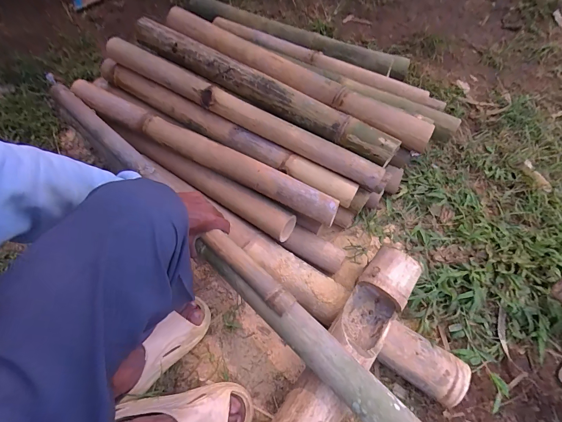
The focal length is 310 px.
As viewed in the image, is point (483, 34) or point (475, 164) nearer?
point (475, 164)

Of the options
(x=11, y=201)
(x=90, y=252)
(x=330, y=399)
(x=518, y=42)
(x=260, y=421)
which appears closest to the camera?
(x=90, y=252)

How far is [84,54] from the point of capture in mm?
1083

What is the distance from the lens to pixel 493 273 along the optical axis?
2.360 feet

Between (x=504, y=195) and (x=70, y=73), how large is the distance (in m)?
1.420

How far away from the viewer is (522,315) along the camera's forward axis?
67.6 centimetres

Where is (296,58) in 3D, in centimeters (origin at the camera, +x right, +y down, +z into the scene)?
(4.7, -46.0, 92.8)

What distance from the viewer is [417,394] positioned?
2.049 feet

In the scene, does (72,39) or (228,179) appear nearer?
(228,179)

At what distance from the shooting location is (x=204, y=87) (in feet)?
2.286

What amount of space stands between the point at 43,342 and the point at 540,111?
1.274 m

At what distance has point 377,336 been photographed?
1.834 feet

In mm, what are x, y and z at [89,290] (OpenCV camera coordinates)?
(-193, 80, 308)

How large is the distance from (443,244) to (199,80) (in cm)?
71.5

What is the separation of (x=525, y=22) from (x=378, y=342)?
1.283 meters

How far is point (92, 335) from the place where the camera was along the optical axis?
1.028ft

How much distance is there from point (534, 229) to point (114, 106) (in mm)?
1061

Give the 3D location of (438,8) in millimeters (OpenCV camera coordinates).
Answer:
(538, -690, 1048)

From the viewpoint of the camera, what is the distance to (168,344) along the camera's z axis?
579 mm

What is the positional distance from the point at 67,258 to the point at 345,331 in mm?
420

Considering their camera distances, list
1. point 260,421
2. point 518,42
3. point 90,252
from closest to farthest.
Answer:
point 90,252
point 260,421
point 518,42

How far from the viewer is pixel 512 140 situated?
893 millimetres

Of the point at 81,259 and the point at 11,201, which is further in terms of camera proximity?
the point at 11,201
